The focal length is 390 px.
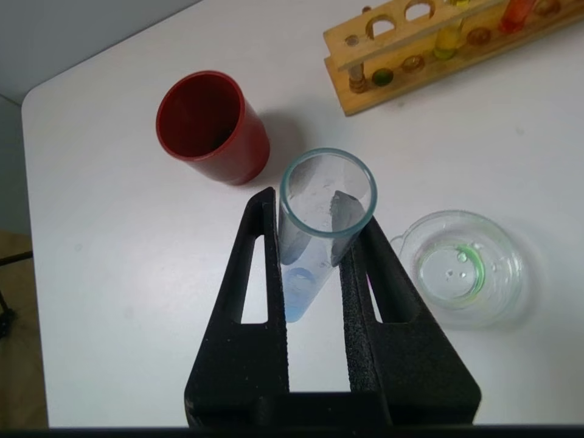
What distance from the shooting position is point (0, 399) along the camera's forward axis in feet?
4.29

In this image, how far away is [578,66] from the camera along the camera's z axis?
348 millimetres

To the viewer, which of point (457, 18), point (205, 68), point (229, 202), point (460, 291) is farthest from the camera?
point (205, 68)

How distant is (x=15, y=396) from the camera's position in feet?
4.24

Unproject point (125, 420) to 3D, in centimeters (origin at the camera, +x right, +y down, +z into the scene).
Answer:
(-16.4, 19.8, 37.8)

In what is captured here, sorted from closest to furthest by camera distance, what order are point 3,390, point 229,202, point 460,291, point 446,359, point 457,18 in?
1. point 446,359
2. point 457,18
3. point 460,291
4. point 229,202
5. point 3,390

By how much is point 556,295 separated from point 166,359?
1.130ft

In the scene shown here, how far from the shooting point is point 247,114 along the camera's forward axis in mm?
326

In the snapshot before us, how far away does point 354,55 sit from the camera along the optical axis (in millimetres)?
307

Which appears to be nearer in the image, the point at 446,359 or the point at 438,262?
the point at 446,359

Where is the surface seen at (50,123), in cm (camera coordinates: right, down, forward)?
(-31.6, -12.4, 49.4)

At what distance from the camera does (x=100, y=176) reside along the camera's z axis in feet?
1.49

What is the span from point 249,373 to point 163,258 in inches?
14.09

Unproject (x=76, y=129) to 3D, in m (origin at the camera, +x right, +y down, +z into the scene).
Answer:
(-0.272, -0.113, 0.480)

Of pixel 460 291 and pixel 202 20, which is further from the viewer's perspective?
pixel 202 20

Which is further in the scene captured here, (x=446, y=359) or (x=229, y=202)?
(x=229, y=202)

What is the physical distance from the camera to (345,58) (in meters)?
0.31

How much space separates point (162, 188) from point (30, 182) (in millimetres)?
194

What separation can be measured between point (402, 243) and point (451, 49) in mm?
185

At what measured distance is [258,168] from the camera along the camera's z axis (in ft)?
1.27

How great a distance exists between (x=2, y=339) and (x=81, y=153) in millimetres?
1302

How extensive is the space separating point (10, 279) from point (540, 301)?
1684mm

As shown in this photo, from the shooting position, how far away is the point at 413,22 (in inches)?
11.89
